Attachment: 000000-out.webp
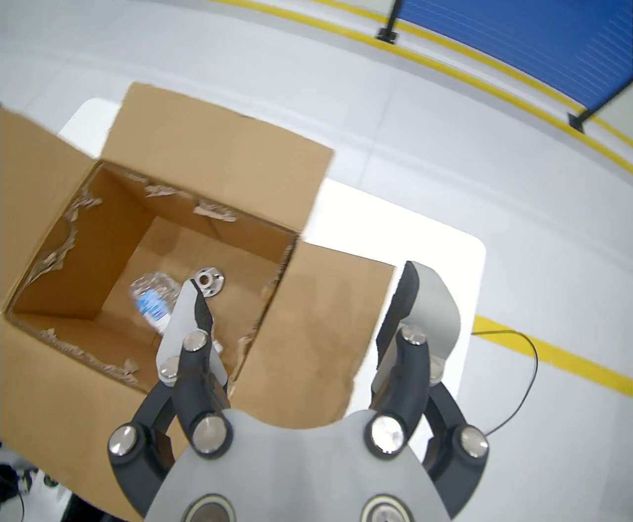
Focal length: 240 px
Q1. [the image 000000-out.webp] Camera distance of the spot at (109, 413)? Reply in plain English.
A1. Somewhere near 0.24 m.

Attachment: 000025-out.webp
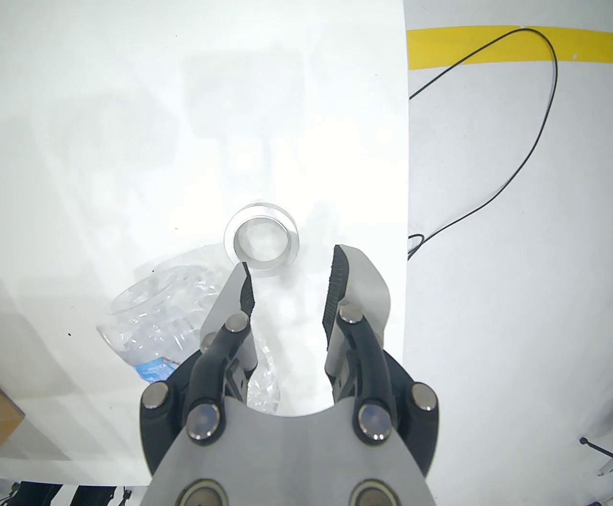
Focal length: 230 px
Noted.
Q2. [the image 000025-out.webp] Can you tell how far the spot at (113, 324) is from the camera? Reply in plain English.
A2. Close to 0.12 m.

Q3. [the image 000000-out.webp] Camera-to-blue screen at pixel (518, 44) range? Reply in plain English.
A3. About 1.32 m.

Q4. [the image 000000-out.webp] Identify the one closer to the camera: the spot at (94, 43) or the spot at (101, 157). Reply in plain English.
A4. Pretty sure it's the spot at (101, 157).

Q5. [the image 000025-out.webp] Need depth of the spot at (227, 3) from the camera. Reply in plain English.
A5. Depth: 0.11 m.

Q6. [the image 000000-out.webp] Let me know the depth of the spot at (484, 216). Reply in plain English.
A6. Maybe 1.27 m.

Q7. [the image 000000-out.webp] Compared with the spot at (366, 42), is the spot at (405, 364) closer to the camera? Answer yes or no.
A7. yes

